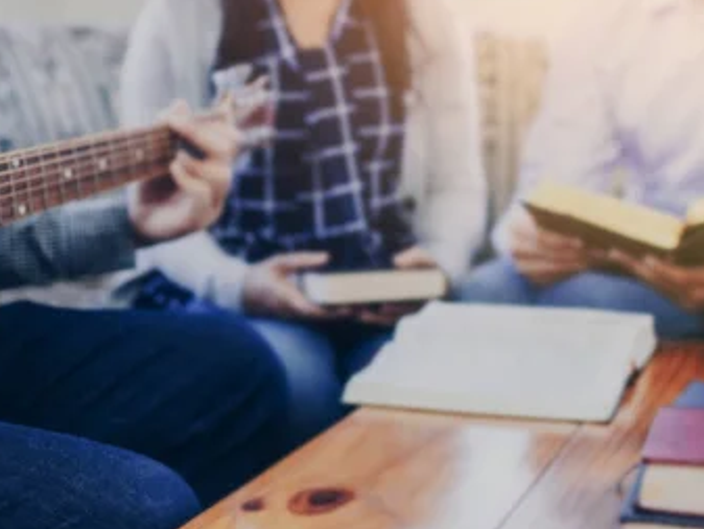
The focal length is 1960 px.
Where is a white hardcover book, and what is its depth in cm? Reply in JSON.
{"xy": [508, 362], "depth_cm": 172.6}
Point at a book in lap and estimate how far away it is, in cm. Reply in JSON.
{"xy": [702, 224], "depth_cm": 185.9}
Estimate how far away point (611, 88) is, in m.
1.972
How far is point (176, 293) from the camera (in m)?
2.071
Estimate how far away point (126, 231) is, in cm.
201.4
